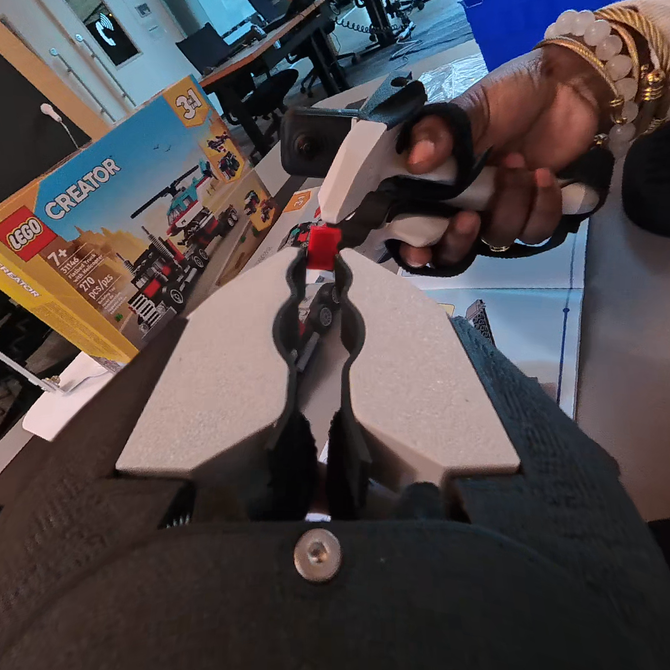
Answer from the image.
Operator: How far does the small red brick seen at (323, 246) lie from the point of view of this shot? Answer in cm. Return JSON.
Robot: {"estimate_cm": 13}
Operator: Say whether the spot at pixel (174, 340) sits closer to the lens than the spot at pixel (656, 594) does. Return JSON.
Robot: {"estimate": false}
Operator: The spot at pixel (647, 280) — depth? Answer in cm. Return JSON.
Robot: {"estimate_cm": 22}
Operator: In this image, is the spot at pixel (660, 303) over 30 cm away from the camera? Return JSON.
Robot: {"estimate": false}
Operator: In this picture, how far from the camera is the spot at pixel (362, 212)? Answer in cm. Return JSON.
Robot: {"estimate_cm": 19}
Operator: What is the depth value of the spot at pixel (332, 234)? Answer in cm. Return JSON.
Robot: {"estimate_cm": 13}
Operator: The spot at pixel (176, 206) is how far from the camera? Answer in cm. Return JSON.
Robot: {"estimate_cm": 37}
